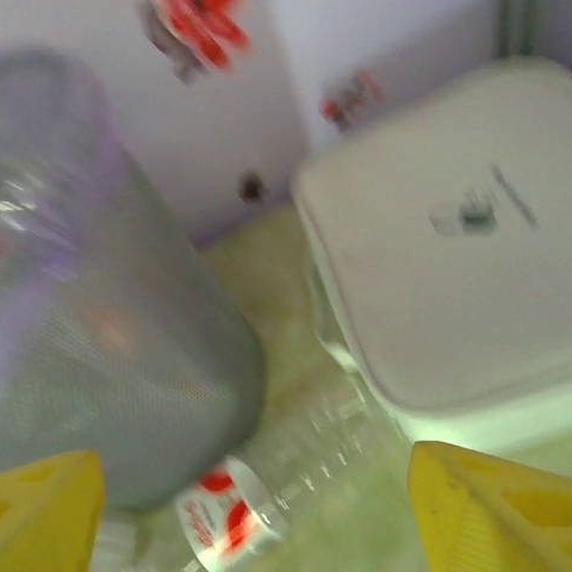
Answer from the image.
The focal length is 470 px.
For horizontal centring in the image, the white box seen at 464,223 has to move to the left.
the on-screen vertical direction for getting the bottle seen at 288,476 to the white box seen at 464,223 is up
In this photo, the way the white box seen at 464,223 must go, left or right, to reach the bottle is left.
